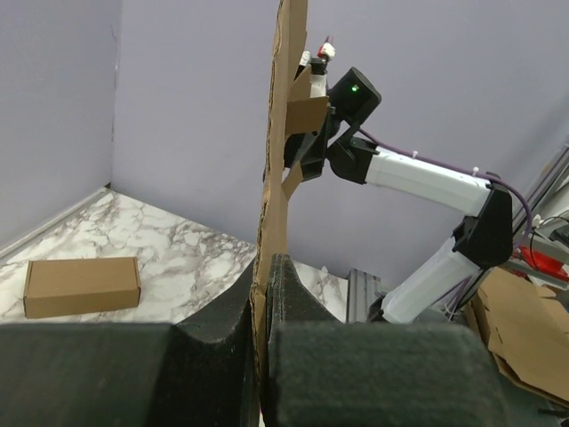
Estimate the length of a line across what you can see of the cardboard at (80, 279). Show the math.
Physical span ≈ 10.1 cm
Edge pixels: (80, 260), (82, 313)
Apparent span = √((82 - 80)² + (313 - 260)²) = 53 px
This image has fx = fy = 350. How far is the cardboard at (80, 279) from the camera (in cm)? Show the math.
Depth = focal length · physical span / apparent span = 350 · 10.1 / 53 = 66.7 cm
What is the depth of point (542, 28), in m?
0.652
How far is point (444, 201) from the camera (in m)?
0.538
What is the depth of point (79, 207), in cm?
87.2
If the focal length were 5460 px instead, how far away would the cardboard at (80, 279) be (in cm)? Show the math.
Depth = focal length · physical span / apparent span = 5460 · 10.1 / 53 = 1040.5 cm
